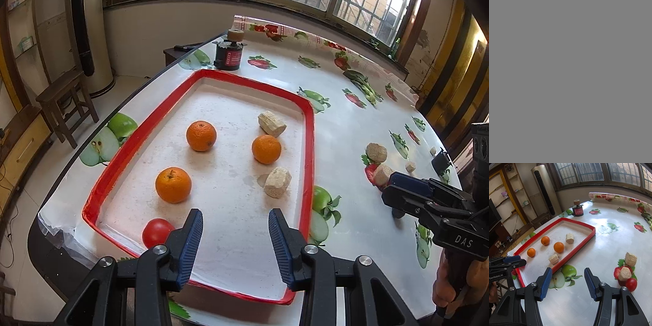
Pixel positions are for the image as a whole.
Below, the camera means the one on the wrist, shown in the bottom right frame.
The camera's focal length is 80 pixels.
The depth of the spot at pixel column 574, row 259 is 226 millimetres.
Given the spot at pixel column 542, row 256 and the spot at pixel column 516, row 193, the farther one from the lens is the spot at pixel column 516, row 193.
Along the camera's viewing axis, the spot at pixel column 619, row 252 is 202 millimetres out.
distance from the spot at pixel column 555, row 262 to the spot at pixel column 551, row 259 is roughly 16 millimetres
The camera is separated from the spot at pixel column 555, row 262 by 221 millimetres.
